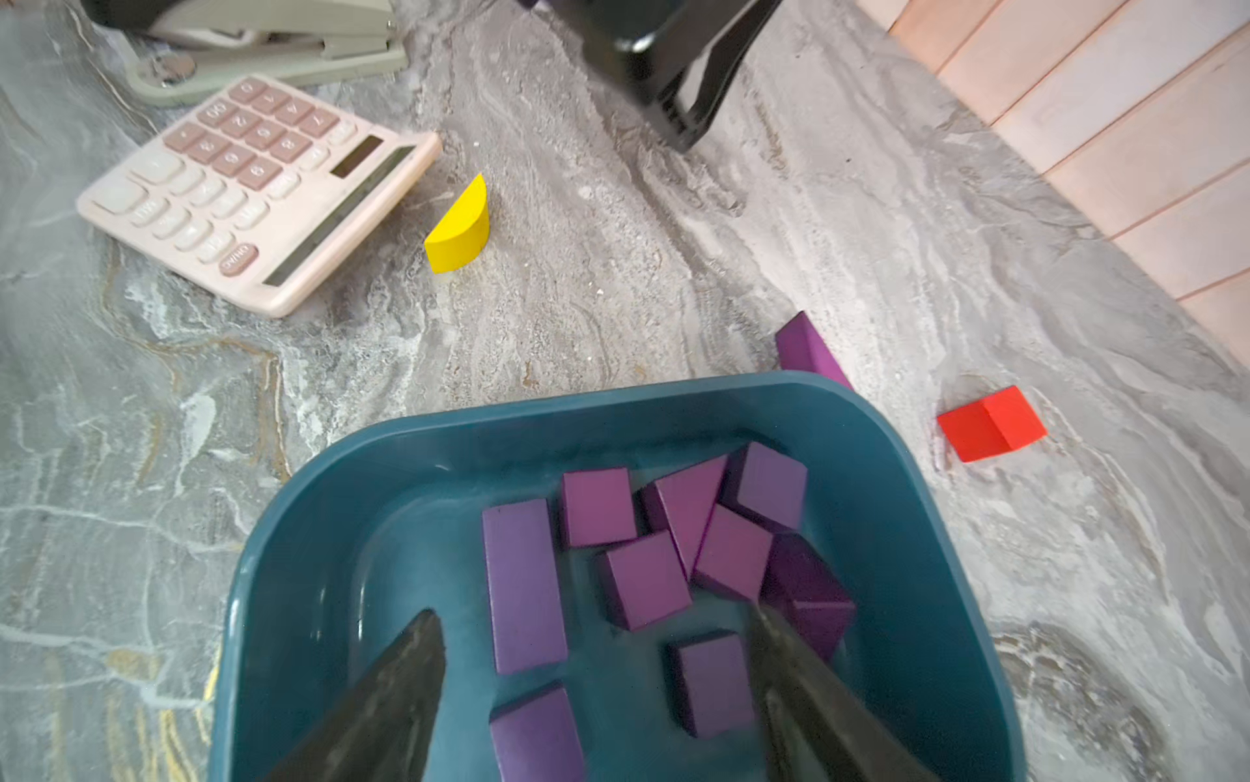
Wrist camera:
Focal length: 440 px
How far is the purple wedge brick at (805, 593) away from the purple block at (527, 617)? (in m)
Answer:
0.120 meters.
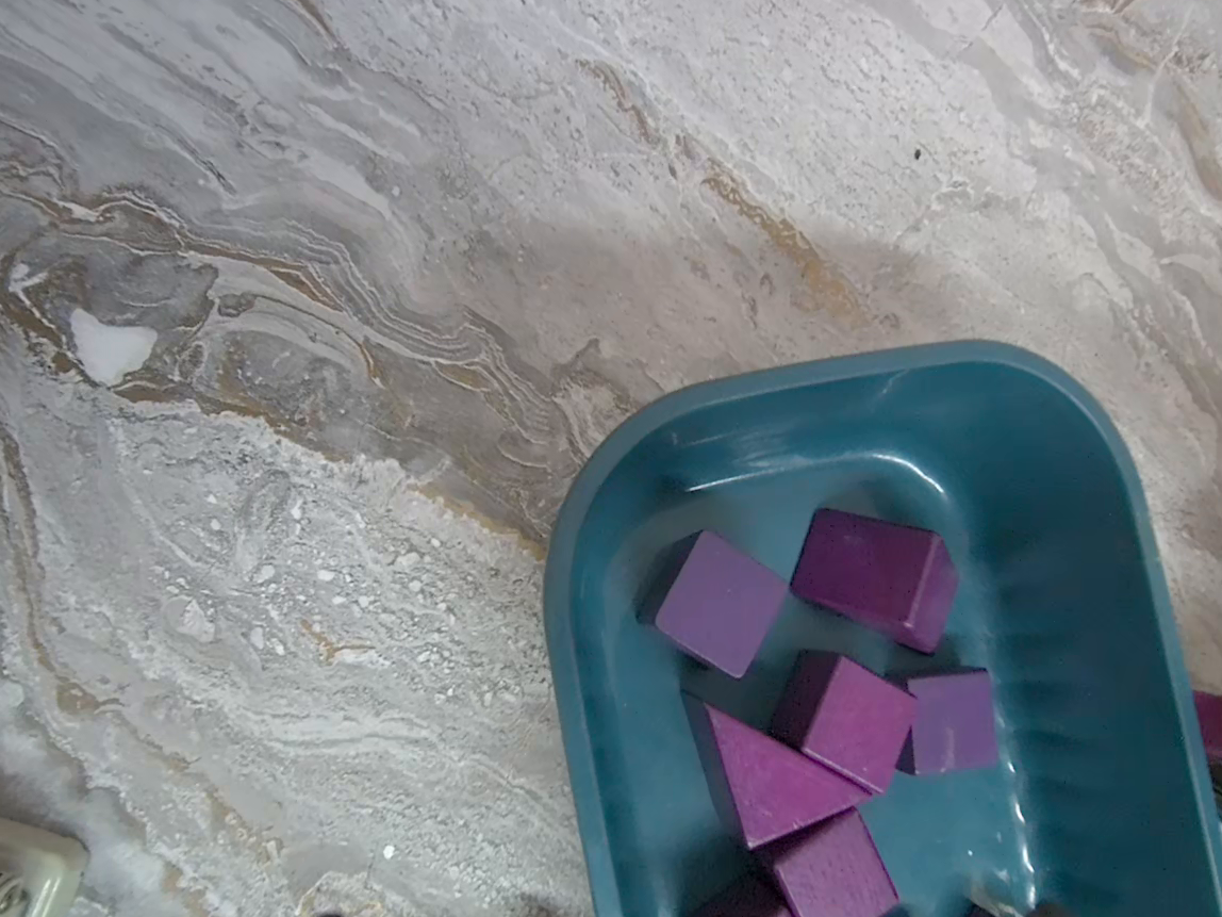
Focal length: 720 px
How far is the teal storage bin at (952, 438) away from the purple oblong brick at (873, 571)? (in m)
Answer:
0.048 meters.
